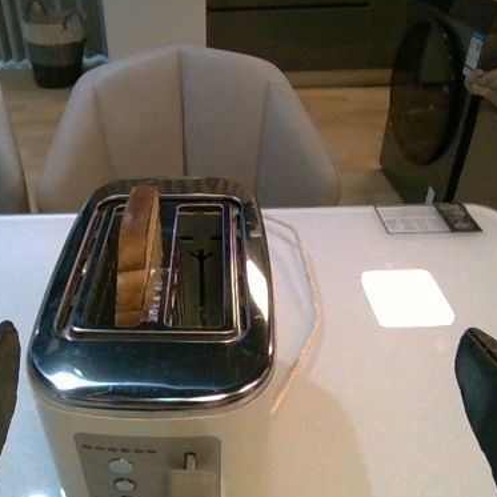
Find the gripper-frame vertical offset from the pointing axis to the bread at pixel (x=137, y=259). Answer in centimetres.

down: 12.4 cm

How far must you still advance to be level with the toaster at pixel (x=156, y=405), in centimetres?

around 12.1 cm

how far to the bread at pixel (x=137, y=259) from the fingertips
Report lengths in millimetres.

around 251 mm

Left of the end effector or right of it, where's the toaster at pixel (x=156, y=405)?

left

